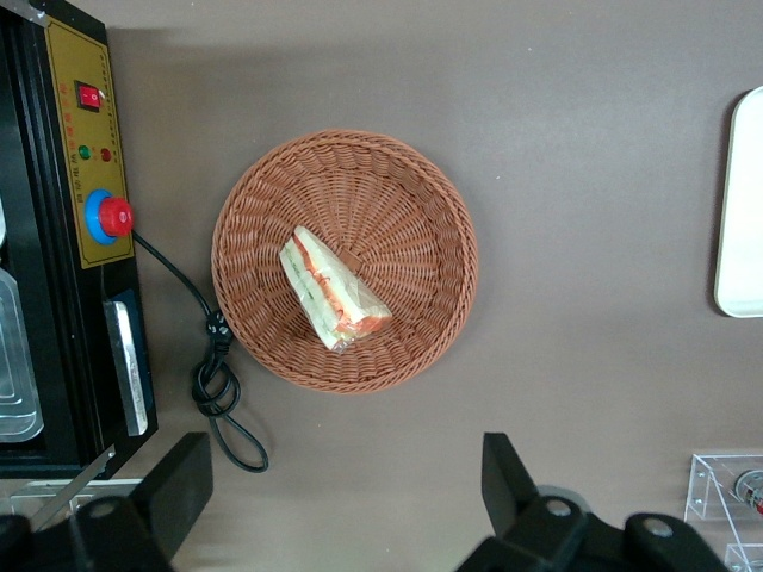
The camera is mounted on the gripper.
Seen from my wrist camera, is the basket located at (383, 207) above or below my line, and how far in cm?
Answer: up 8.6 cm
How far left or right should I steer the arm to line up with the basket in cm?
Answer: right 1.3 cm
Along the line the hand is pointing, how far ahead of the fingertips does the basket lie in cm?
Answer: 38.8 cm
